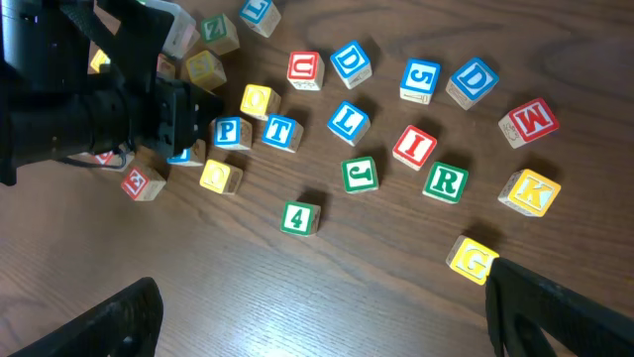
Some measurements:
Give the depth of the spot at pixel x=492, y=27 relative to the camera.
1) 313 mm
2) 165 mm
3) 592 mm
4) 87 mm
1
Pick the farther one: the spot at pixel x=69, y=41 or the spot at pixel x=442, y=36.
1) the spot at pixel x=442, y=36
2) the spot at pixel x=69, y=41
1
How far does the spot at pixel x=618, y=114 lie from the point of view of this shot?
1) 94 mm
2) 162 mm
3) 279 mm
4) 482 mm
3
Tell me how far into the scene the spot at pixel x=147, y=308 sits, measured from the camera.
1) 45 mm
2) 88 mm
2
Could you estimate how far the spot at pixel x=460, y=115 is from the camera?
1) 938 mm
2) 451 mm
3) 651 mm
4) 313 mm
4
How far away from the viewer does the spot at pixel x=455, y=42 sit?
1) 321 mm
2) 140 mm
3) 212 mm
1
what is distance between the spot at pixel x=147, y=308 and the spot at pixel x=442, y=36
1) 244 mm
2) 490 mm
3) 346 mm
4) 172 mm
3
